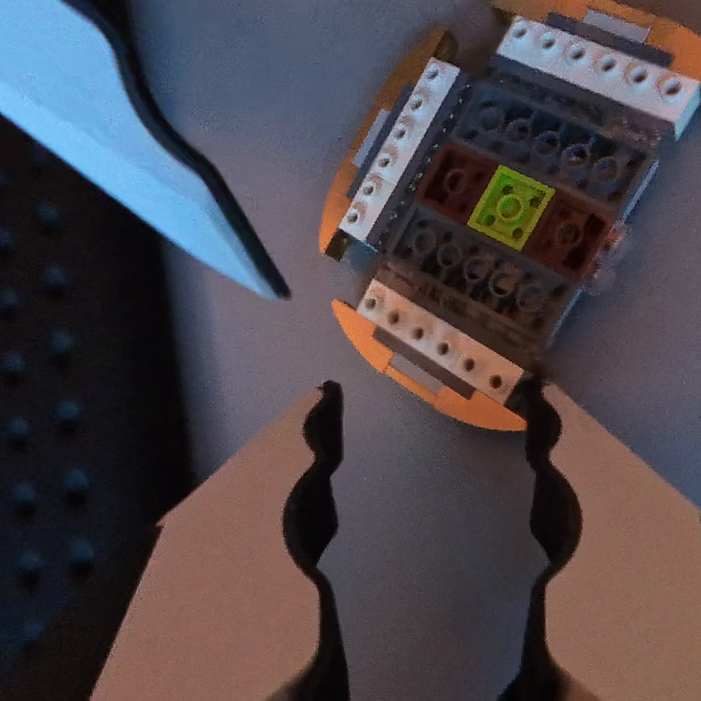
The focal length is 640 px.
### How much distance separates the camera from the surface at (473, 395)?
About 15.1 cm.

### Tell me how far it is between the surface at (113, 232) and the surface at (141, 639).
About 16.5 cm.

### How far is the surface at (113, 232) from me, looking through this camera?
About 21.9 cm.

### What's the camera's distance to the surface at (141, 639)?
About 7.6 cm.

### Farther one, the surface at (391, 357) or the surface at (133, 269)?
The surface at (133, 269).

